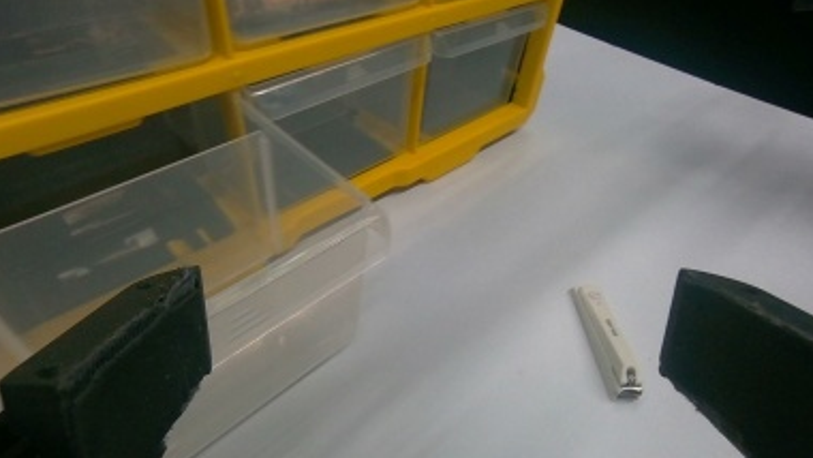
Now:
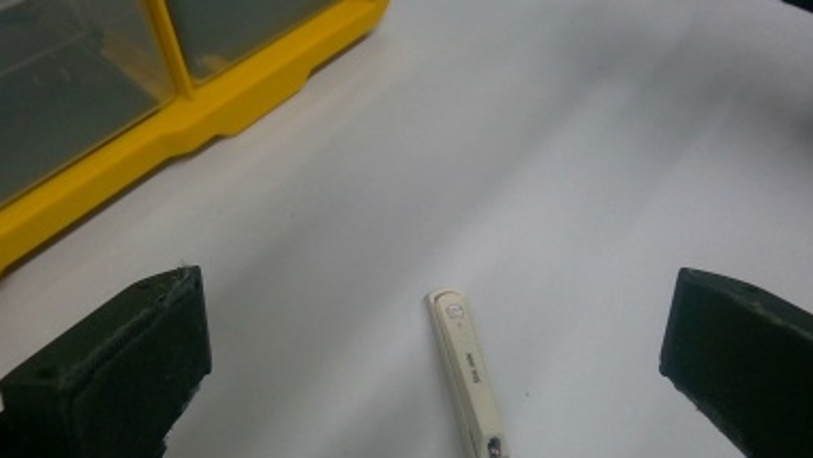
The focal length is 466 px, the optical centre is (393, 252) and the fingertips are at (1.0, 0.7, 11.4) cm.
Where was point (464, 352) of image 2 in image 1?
[603, 318]
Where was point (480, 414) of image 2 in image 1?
[619, 353]
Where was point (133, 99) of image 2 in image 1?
[377, 150]
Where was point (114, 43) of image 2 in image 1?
[365, 118]
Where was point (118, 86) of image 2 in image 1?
[367, 142]
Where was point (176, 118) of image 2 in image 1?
[404, 163]
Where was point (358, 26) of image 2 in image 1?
[512, 123]
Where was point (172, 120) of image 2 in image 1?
[401, 163]
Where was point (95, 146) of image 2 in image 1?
[355, 173]
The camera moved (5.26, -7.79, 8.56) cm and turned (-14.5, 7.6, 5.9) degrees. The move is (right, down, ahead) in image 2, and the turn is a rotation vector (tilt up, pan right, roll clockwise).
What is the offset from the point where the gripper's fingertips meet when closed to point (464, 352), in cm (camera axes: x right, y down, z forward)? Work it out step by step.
Same point in image 1: (603, 318)
Lens distortion: small
Without the rotation = (603, 318) rotated by (14.5, -7.6, -5.9) degrees = (532, 181)
Parallax in y = 181 − 352 = -171 px
Pixels from centre = 181 − 252 = -71 px
Depth = (focal length × move down − pixels from centre × move ahead) / parallax = (466 × (-7.79) − (-71) × 8.56) / (-171) = (-3630.14 − (-607.76)) / (-171) = -3022.38 / (-171) = 17.7 cm
Right of the camera = (x − centre x) × depth / focal length = (464 − 393) × 17.7 / 466 = 2.7 cm
Down from the camera = (y − centre y) × depth / focal length = (352 − 252) × 17.7 / 466 = 3.8 cm
Offset = (right, down, depth) − fingertips = (2.7, 3.8, 17.7) − (1.0, 0.7, 11.4) = (1.7, 3.1, 6.3) cm
Between the fingers? no
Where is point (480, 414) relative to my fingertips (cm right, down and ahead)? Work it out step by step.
Same point in image 1: (619, 353)
Lens distortion: small
Without the rotation = (619, 353) rotated by (14.5, -7.6, -5.9) degrees = (546, 212)
Parallax in y = 212 − 414 = -202 px
Pixels from centre = 212 − 252 = -40 px
Depth = (focal length × move down − pixels from centre × move ahead) / parallax = (466 × (-7.79) − (-40) × 8.56) / (-202) = (-3630.14 − (-342.4)) / (-202) = -3287.74 / (-202) = 16.3 cm
Right of the camera = (x − centre x) × depth / focal length = (480 − 393) × 16.3 / 466 = 3.0 cm
Down from the camera = (y − centre y) × depth / focal length = (414 − 252) × 16.3 / 466 = 5.7 cm
Offset = (right, down, depth) − fingertips = (3.0, 5.7, 16.3) − (1.0, 0.7, 11.4) = (2.0, 5.0, 4.9) cm
Between the fingers? no
